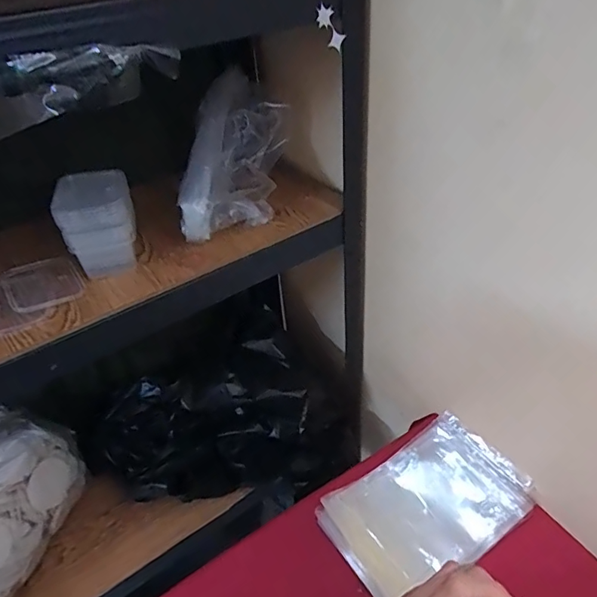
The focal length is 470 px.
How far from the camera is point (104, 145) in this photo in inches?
21.67

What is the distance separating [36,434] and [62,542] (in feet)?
0.711

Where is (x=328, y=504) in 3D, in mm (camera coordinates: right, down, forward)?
(39, 271, 628)

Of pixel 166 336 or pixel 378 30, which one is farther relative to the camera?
pixel 166 336

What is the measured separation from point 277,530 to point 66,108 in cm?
54.8

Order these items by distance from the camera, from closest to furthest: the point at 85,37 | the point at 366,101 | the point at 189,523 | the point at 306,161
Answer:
the point at 85,37, the point at 366,101, the point at 306,161, the point at 189,523

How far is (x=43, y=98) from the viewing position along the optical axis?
38.9cm

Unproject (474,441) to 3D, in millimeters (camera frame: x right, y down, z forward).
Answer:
(251, 204, 683)

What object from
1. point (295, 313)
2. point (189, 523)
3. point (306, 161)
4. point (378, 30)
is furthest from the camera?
point (295, 313)

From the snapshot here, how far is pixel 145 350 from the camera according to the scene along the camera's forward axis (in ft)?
2.930

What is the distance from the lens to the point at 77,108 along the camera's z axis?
1.385 feet

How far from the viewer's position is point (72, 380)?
874 millimetres

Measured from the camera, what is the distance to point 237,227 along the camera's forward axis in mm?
647

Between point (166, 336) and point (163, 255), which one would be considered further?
point (166, 336)

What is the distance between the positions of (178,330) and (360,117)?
51.1 centimetres

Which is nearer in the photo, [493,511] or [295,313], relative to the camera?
[493,511]

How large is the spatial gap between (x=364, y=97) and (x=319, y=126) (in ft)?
0.525

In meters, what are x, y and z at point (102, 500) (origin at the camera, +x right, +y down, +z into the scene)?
(-0.371, 0.381, 0.899)

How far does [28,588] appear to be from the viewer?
78.9cm

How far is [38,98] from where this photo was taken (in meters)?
0.390

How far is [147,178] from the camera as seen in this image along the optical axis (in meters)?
0.723

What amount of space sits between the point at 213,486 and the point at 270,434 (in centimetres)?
14.4

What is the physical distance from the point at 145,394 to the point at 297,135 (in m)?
0.576
